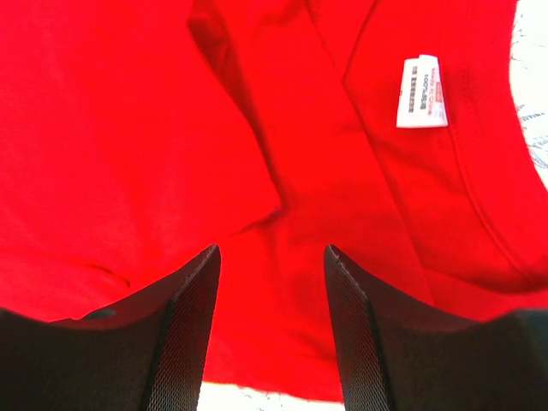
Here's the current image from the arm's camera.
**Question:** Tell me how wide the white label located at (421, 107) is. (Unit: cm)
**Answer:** Probably around 1.7 cm.

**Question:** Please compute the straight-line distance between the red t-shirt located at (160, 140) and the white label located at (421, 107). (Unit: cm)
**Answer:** My estimate is 14.0 cm.

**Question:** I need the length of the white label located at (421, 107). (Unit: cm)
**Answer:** It's 2.8 cm long.

